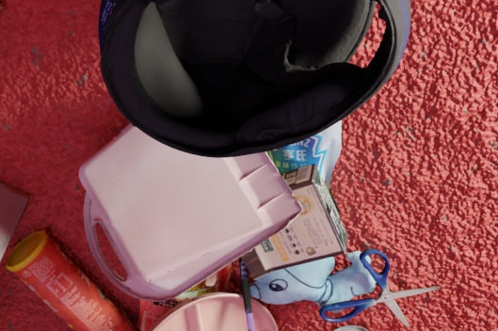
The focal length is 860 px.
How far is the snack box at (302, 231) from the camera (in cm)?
106.9
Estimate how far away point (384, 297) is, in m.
1.154
